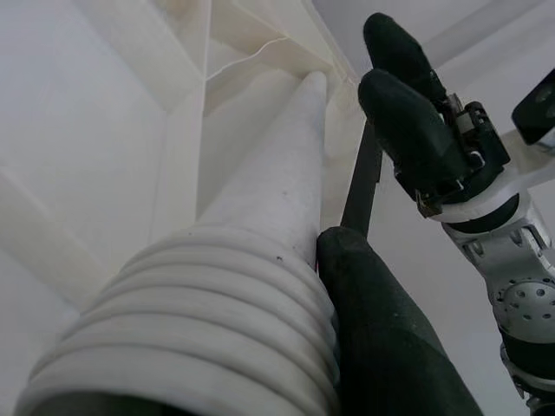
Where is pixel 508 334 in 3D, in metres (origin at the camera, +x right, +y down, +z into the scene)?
(0.170, 0.095, 0.261)

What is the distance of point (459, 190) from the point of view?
0.658 ft

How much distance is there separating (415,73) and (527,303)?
0.173 m

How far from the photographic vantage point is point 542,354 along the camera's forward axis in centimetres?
25.1

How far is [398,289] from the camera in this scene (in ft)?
0.235

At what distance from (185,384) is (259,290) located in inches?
0.84

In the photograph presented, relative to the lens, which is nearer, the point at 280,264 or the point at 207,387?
the point at 207,387

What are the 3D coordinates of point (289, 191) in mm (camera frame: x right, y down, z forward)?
(3, -4, 99)

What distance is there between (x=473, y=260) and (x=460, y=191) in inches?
2.89

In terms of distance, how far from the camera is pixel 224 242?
0.074 meters

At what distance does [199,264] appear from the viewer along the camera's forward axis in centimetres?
7.1

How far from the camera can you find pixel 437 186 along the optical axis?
7.80 inches

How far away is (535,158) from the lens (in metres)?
0.203

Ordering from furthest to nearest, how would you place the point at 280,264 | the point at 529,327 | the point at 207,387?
the point at 529,327 → the point at 280,264 → the point at 207,387

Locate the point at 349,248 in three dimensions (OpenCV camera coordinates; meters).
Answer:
(0.016, 0.010, 0.082)

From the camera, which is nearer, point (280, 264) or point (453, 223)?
point (280, 264)

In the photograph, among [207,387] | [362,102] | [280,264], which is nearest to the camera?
[207,387]

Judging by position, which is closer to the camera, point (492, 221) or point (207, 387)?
point (207, 387)

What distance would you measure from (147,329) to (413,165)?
0.166 m

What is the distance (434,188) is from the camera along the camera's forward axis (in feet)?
0.653

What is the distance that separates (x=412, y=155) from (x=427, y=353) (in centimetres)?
13.7

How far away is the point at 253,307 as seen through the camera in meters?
0.065

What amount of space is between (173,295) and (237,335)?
1.4 centimetres
